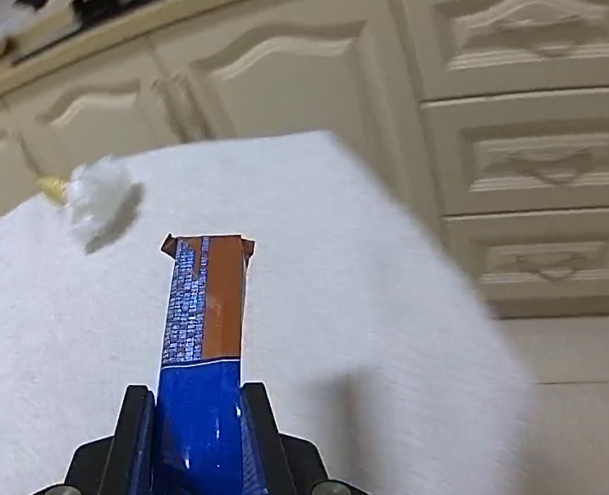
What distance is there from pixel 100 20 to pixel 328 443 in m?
0.876

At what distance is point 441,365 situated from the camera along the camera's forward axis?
185mm

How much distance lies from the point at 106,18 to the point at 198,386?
868 mm

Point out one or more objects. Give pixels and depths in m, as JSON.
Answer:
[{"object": "blue-brown wrapper", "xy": [206, 338], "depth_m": 0.125}]

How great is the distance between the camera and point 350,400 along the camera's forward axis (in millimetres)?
188

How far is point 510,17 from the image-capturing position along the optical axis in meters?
0.603

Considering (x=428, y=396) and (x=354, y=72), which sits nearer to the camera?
(x=428, y=396)

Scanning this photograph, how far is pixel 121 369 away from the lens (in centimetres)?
24.5

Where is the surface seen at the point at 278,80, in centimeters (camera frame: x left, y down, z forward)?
(3.3, -25.7, 75.8)

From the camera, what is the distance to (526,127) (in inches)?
28.00

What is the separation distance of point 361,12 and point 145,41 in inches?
13.78

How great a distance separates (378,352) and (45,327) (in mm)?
218

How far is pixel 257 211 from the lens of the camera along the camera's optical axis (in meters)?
0.313

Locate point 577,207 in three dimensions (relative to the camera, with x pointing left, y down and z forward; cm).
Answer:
(-47.3, -7.1, 77.6)

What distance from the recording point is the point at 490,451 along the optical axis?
0.152 m

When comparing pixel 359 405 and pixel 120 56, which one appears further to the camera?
pixel 120 56

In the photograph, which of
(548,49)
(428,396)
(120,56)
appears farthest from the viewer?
(120,56)

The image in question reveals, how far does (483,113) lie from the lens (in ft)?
2.352
